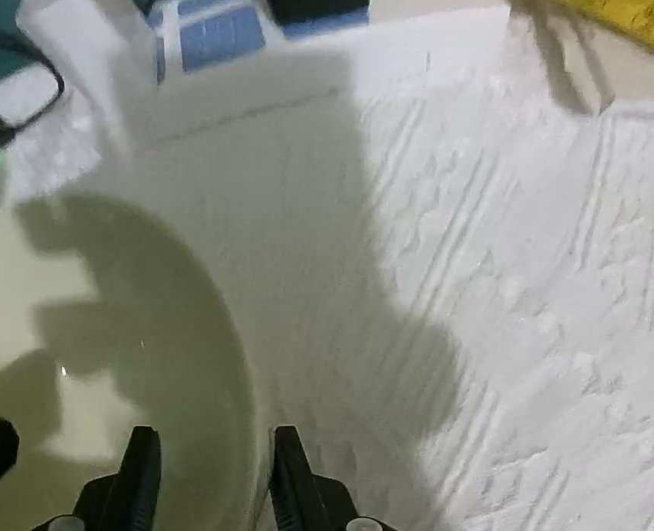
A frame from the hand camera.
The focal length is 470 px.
In camera coordinates, the white cloth at (564, 390) has a depth of 5 inches.
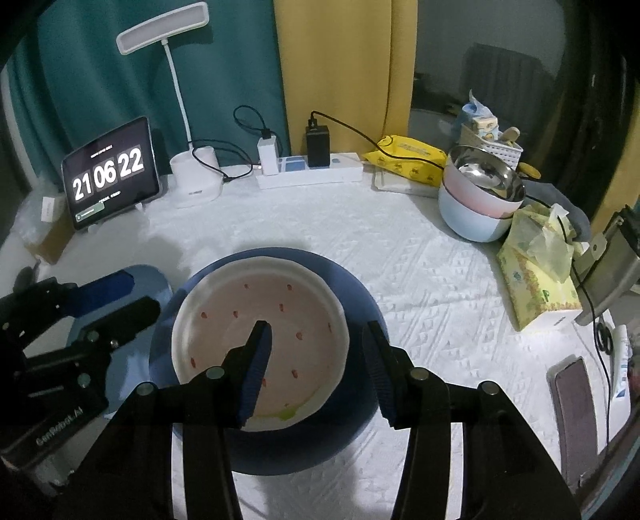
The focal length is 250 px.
In camera coordinates, the dark blue plate at (360, 312) has a depth of 6 inches.
